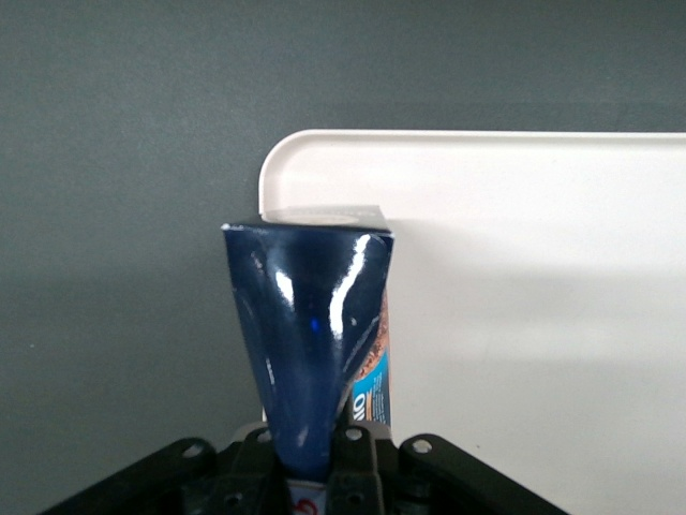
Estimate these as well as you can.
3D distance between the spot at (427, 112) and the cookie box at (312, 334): 16.1 centimeters
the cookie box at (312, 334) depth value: 10.1 centimeters
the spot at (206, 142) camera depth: 22.6 centimeters
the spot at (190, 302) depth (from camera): 23.8 centimeters
